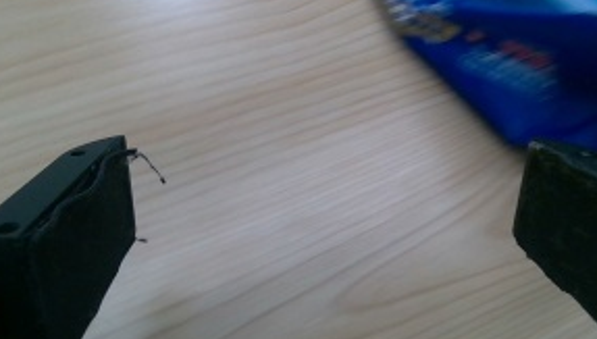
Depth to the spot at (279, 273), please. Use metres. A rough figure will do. 0.13 metres
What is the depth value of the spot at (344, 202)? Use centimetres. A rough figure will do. 15 centimetres
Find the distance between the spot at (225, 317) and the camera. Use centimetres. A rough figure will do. 13 centimetres
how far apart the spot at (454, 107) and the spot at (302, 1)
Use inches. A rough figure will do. 3 inches
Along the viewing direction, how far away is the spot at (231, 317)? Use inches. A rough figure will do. 5 inches
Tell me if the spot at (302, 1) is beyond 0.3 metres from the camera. no
